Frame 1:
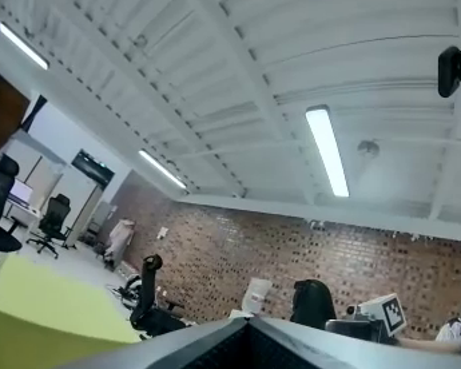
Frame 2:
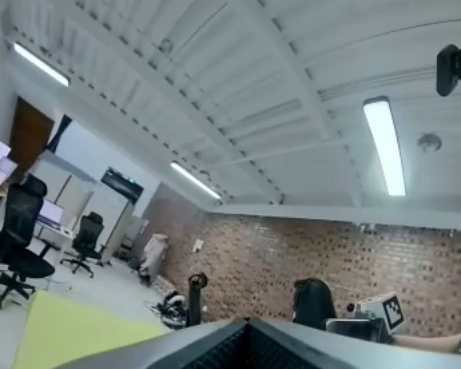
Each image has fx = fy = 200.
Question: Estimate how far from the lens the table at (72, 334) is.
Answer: around 48 cm

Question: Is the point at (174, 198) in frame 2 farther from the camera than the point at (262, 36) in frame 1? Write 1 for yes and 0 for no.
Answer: 1

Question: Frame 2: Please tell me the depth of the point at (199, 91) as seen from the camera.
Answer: around 242 cm

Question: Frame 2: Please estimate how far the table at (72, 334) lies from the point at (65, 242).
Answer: around 214 cm

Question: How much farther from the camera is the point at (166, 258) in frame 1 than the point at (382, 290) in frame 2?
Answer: 245 cm

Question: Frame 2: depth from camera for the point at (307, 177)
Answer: around 298 cm

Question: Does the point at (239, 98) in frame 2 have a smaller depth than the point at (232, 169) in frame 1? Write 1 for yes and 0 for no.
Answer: 1

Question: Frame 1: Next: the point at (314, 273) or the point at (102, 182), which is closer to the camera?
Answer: the point at (314, 273)

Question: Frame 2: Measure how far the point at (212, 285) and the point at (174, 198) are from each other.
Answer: around 446 cm

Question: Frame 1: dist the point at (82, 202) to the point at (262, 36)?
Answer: around 504 cm

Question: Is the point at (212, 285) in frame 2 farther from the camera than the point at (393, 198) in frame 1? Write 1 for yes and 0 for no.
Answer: 1

